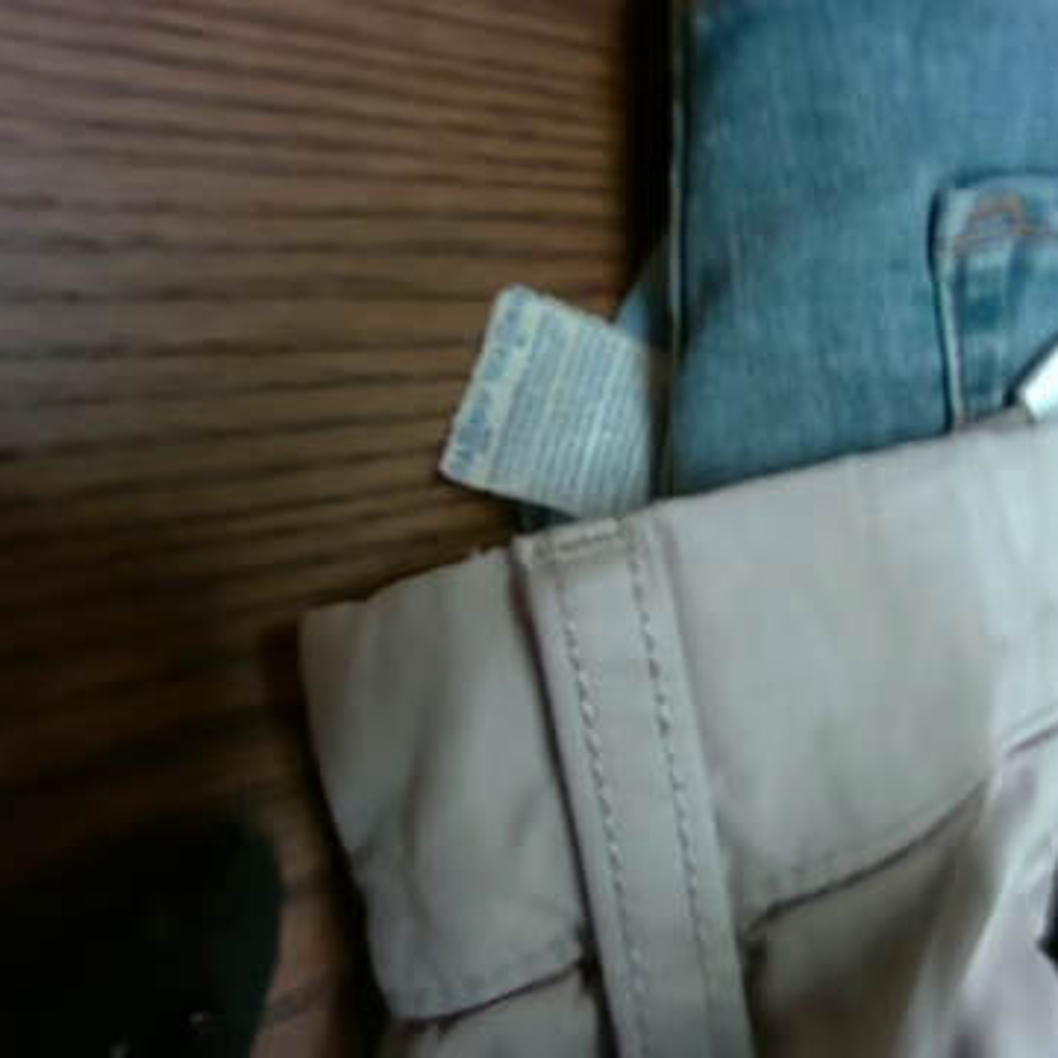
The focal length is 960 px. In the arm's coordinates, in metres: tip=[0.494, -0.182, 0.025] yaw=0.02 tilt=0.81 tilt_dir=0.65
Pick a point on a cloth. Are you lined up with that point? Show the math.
Cloth: pixel (727, 733)
Where the gripper would land, going straight down: (661, 875)
Gap right in the image ~ -0.001 m
Gap up in the image ~ 0.016 m
Image right, in the arm's axes = (cos(yaw), sin(yaw)) = (cos(0.02), sin(0.02)) = (1.000, 0.020)
Image up, in the arm's axes = (-sin(yaw), cos(yaw)) = (-0.020, 1.000)
Move = gap right * image right + gap up * image up = -0.001 * (1.000, 0.020) + 0.016 * (-0.020, 1.000) = (-0.001, 0.016) m
New position = tip + move = (0.494, -0.182) + (-0.001, 0.016) = (0.493, -0.166) m
Distance to move = sqrt((-0.001)**2 + 0.016**2) = 0.016 m
Lined up (within 0.02 m)? 0.016 < 0.02, so yes
